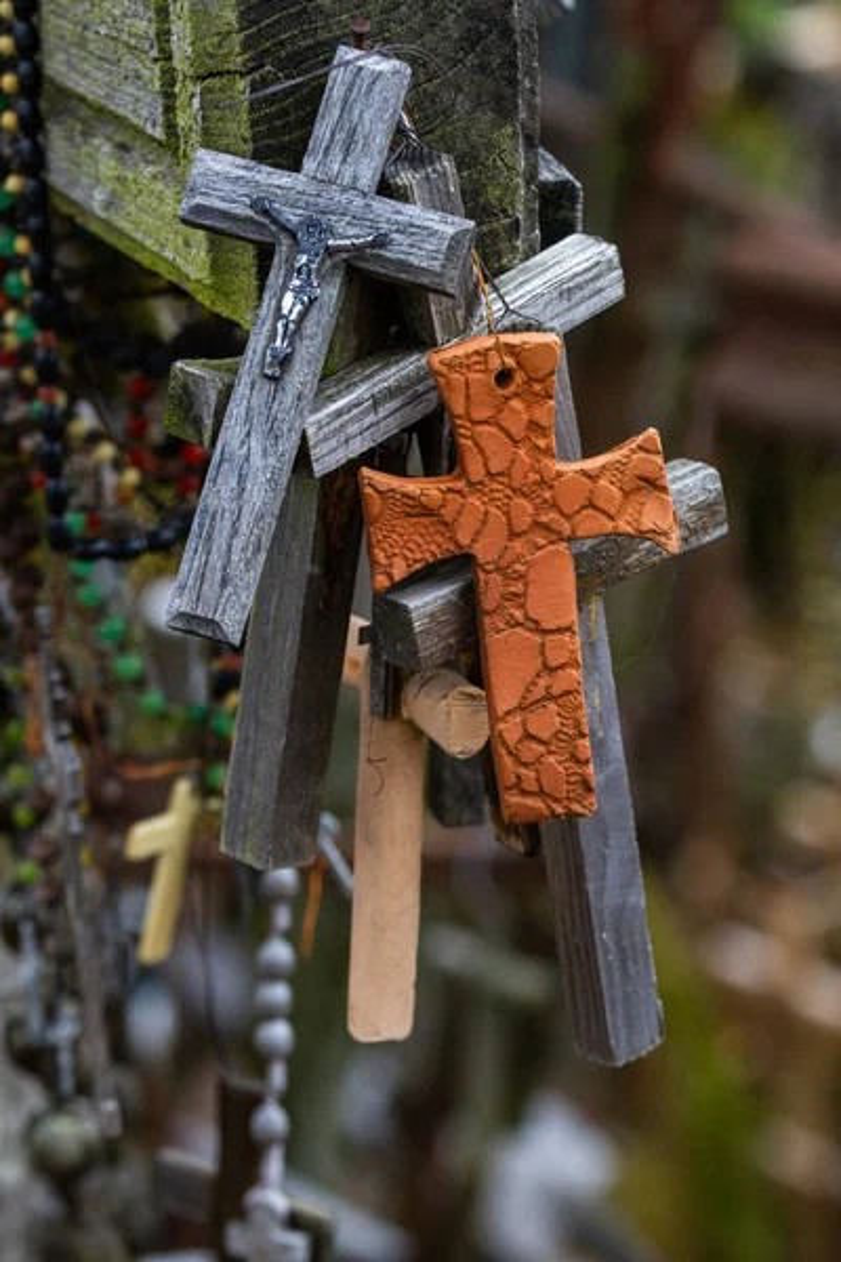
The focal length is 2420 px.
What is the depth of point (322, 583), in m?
0.64
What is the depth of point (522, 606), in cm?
61.0
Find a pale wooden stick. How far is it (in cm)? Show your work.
Location: (385, 873)
Edges: (368, 663), (381, 1037)
Apparent span = sqrt((381 - 368)^2 + (1037 - 663)^2) = 374 px
Physical span ≈ 10.8 cm
Depth = focal length * physical span / apparent span = 2420 * 10.8 / 374 = 69.9 cm
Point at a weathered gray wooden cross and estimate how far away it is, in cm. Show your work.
Location: (442, 625)
Edges: (404, 190), (587, 1054)
Apparent span = sqrt((587 - 404)^2 + (1054 - 190)^2) = 883 px
Physical span ≈ 23.4 cm
Depth = focal length * physical span / apparent span = 2420 * 23.4 / 883 = 64.1 cm
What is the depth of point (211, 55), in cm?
64.7
